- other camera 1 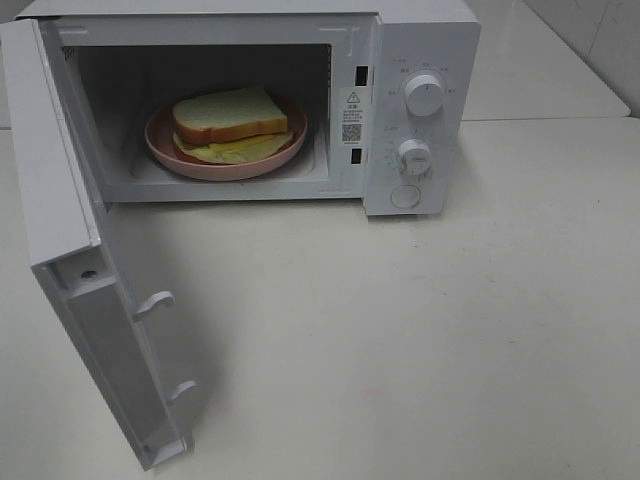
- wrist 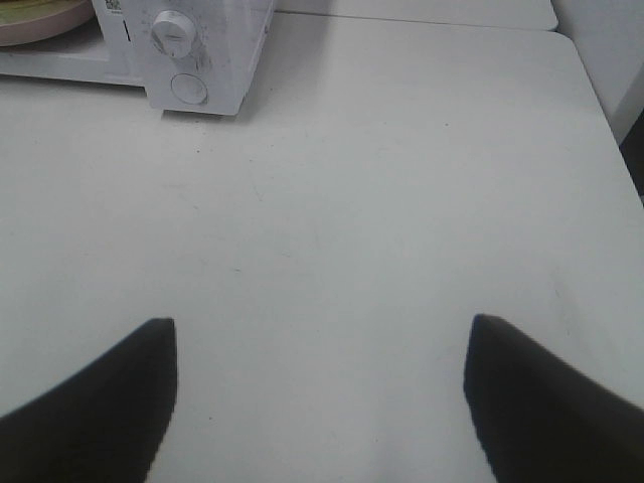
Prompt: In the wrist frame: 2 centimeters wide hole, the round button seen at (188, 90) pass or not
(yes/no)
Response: No.

